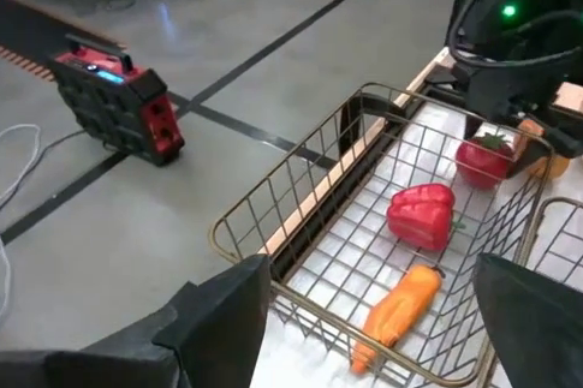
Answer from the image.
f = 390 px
- How far away from the viewer does the red pepper at [421, 214] sit? Measure in centimeters.
- ~41.6 cm
- How far away from the viewer does the orange carrot at [396, 312] sit? Measure in centimeters.
- ~35.5 cm
- Estimate the red pepper at [421, 214]'s real width, not how big it looks in the image. Measure in centimeters.
- ~7.1 cm
